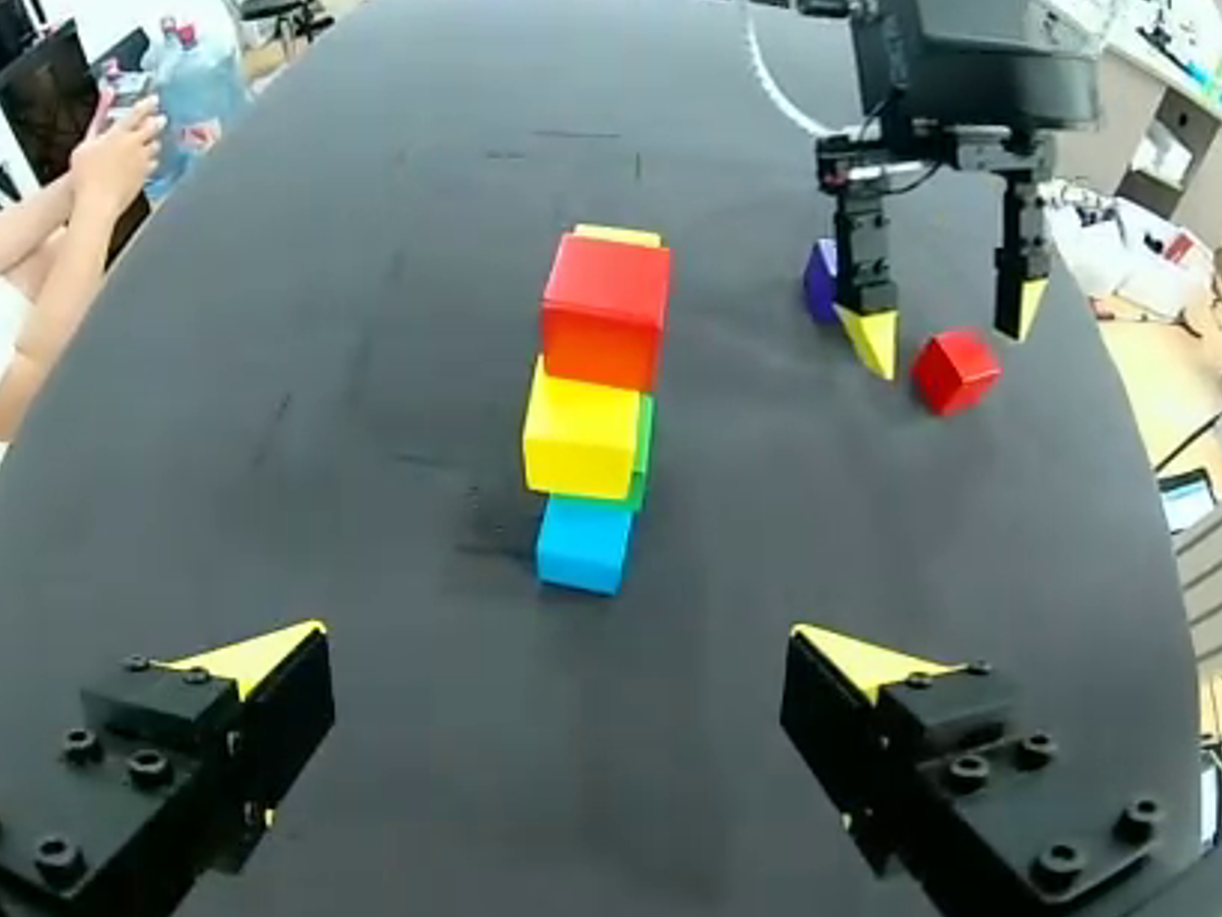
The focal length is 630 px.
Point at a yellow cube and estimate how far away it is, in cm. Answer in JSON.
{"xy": [581, 428], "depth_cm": 17.0}
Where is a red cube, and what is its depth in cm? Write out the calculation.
Pixel: (608, 288)
Edge pixels: (593, 379), (614, 244)
Size in pixels = sqrt((614 - 593)**2 + (379 - 244)**2) = 137 px
True size ~ 3.8 cm
Distance from the camera = focal length * true size / size in pixels = 630 * 3.8 / 137 = 17.5 cm
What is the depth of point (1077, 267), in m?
1.26
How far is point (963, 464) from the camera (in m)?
0.26
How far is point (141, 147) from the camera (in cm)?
63.1
